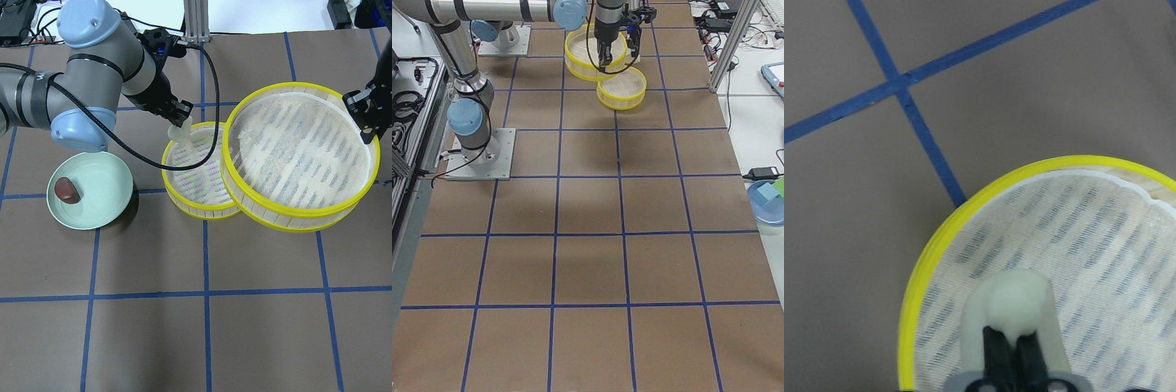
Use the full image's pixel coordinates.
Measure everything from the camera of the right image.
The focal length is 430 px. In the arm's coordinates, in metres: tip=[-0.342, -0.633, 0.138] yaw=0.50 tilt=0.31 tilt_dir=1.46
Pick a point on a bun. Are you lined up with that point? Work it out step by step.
Bun: pixel (1012, 302)
Spot straight below the gripper: (963, 317)
Error right in the picture ≈ -0.002 m
Error up in the picture ≈ 0.019 m
Picture right, in the arm's axes = (cos(yaw), sin(yaw)) = (cos(0.50), sin(0.50)) = (0.878, 0.479)
Picture up, in the arm's axes = (-sin(yaw), cos(yaw)) = (-0.479, 0.878)
Move = error right × picture right + error up × picture up = -0.002 × (0.878, 0.479) + 0.019 × (-0.479, 0.878) = (-0.011, 0.016) m
Goal = tip + move = (-0.342, -0.633) + (-0.011, 0.016) = (-0.353, -0.617) m
Length of the move = √((-0.011)² + 0.016²) = 0.019 m
Lined up (within 0.02 m)? 0.019 < 0.02, so yes
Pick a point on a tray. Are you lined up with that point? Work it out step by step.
Tray: pixel (924, 263)
Spot straight below the gripper: (963, 317)
Error right in the picture ≈ -0.027 m
Error up in the picture ≈ 0.033 m
Picture right, in the arm's axes = (cos(yaw), sin(yaw)) = (cos(0.50), sin(0.50)) = (0.878, 0.479)
Picture up, in the arm's axes = (-sin(yaw), cos(yaw)) = (-0.479, 0.878)
Move = error right × picture right + error up × picture up = -0.027 × (0.878, 0.479) + 0.033 × (-0.479, 0.878) = (-0.040, 0.016) m
Goal = tip + move = (-0.342, -0.633) + (-0.040, 0.016) = (-0.382, -0.617) m
Length of the move = √((-0.040)² + 0.016²) = 0.043 m
Lined up (within 0.02 m)? 0.043 ≥ 0.02, so no
